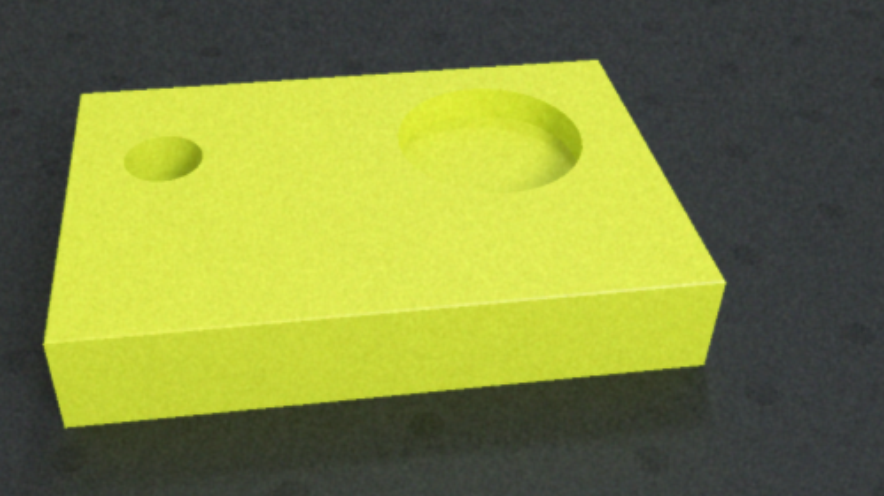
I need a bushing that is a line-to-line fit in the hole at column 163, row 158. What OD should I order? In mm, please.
22 mm

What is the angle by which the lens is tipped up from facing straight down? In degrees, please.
50 degrees

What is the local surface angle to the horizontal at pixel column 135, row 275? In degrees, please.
0 degrees

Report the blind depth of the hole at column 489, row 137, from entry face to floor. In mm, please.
10 mm

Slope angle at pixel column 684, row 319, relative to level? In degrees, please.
90 degrees

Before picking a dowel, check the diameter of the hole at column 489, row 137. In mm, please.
52 mm

